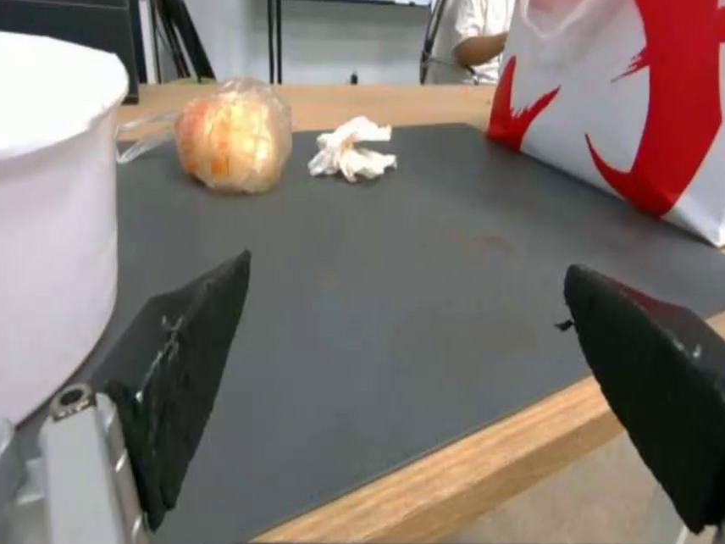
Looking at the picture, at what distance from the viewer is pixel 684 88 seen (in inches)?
12.67

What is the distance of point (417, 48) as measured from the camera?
322.7cm

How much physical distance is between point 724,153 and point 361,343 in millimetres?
331

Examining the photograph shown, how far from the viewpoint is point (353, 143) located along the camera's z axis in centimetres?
40.7

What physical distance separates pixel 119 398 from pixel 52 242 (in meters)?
0.110

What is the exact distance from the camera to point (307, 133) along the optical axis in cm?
49.6

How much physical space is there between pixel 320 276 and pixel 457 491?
13.7 cm

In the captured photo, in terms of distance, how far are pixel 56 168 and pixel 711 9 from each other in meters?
0.418

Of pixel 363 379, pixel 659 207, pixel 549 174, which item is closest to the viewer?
pixel 363 379

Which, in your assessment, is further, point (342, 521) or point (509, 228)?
point (509, 228)

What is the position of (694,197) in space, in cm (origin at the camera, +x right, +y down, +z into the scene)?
(28.9, -4.8, 34.8)

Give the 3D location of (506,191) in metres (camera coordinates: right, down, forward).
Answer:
(0.142, -0.060, 0.404)

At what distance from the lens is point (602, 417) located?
0.650ft

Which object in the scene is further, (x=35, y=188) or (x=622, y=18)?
(x=622, y=18)

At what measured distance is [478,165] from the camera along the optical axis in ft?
1.500

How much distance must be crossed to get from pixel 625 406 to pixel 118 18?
61.2cm

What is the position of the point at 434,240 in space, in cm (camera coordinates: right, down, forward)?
(5.5, -1.8, 31.5)

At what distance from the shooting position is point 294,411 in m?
0.182

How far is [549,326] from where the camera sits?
243mm

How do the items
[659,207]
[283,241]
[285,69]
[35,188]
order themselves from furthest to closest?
[285,69], [659,207], [283,241], [35,188]

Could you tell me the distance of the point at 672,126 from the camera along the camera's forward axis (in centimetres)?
33.7

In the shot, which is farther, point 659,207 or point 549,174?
point 549,174

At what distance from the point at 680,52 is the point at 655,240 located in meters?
0.113
